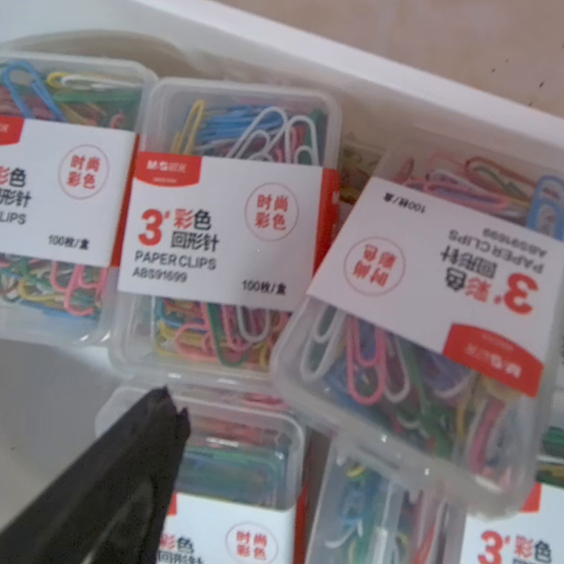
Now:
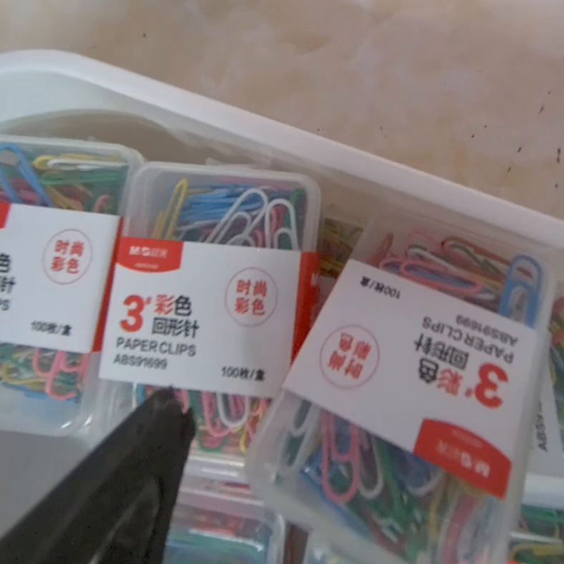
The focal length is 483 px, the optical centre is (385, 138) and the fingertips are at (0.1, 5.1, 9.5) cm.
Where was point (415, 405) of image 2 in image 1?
[442, 311]
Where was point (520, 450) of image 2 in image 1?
[550, 356]
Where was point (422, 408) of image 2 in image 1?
[450, 314]
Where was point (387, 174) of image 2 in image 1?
[415, 84]
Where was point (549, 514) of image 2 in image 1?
out of view
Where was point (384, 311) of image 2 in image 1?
[410, 223]
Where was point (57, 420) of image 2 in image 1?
[75, 334]
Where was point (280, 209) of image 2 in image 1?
[301, 126]
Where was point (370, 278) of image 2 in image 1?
[394, 193]
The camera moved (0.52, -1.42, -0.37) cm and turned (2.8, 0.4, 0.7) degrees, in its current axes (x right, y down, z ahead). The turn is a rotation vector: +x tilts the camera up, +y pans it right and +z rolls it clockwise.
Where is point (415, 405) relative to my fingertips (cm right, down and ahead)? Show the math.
In image 1: (442, 311)
Lens distortion: small, but non-square pixels can throw off triangulation
Estimated depth ~ 9.9 cm
Right of the camera ~ 0.6 cm
Down from the camera ~ 5.1 cm
From the fingertips = (right, down, depth) - fingertips = (0.6, 5.1, 9.9) - (0.1, 5.1, 9.5) = (0.5, 0.0, 0.4) cm
Is that point where the fingertips would close? yes
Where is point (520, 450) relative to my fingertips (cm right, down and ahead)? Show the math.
In image 1: (550, 356)
Lens distortion: small
Without the rotation = (550, 356) rotated by (-2.8, -0.4, -0.7) degrees = (553, 382)
Parallax in y = 382 - 450 = -68 px
Pixels from centre = 382 - 138 = 244 px
Depth = (focal length * move down - pixels from centre * move ahead) / parallax = (483 * (-1.42) - 244 * (-0.37)) / (-68) = (-685.86 - (-90.28)) / (-68) = -595.58 / (-68) = 8.8 cm
Right of the camera ~ 2.5 cm
Down from the camera ~ 5.3 cm
From the fingertips = (right, down, depth) - fingertips = (2.5, 5.3, 8.8) - (0.1, 5.1, 9.5) = (2.4, 0.2, -0.7) cm
Is that point where the fingertips would close? maybe
